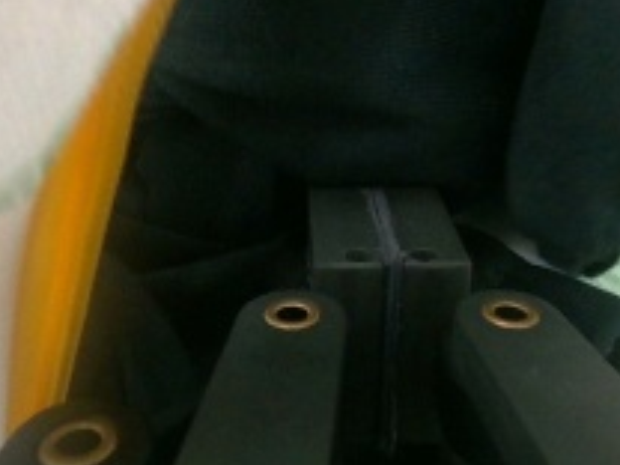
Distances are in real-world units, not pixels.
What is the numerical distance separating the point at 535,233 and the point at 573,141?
0.55 inches

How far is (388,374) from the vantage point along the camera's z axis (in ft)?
0.262

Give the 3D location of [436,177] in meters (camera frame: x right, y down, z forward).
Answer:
(0.018, -0.008, 0.094)

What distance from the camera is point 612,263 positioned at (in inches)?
3.63

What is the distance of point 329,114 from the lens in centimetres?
9.1

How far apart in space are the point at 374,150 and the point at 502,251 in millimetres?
24

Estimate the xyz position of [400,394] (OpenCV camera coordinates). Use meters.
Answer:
(0.011, 0.020, 0.080)

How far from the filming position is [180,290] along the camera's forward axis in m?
0.095

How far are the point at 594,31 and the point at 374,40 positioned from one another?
1.07 inches

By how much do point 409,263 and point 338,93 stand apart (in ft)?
0.092

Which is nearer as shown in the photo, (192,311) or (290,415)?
(290,415)

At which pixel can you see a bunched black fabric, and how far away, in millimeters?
(439, 46), 85 millimeters

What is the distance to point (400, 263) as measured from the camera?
75mm

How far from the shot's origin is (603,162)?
8.3 centimetres

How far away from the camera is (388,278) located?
0.075 meters

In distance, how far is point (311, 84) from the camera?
0.291 ft

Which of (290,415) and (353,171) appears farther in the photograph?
(353,171)
